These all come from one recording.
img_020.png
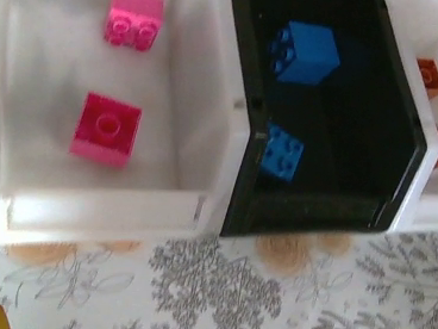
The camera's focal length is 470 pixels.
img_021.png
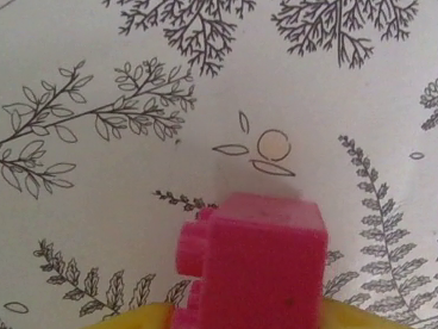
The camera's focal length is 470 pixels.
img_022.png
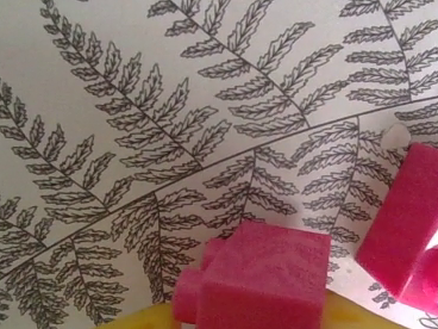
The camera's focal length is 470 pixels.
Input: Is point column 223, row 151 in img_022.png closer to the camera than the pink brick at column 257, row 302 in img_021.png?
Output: No.
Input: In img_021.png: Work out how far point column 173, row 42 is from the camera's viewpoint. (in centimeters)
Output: 10.1 centimetres.
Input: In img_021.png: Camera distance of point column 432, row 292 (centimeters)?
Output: 10.9 centimetres.
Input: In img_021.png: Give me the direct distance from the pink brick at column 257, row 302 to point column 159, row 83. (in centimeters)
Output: 5.1 centimetres.
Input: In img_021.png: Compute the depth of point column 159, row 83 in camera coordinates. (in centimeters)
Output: 10.2 centimetres.
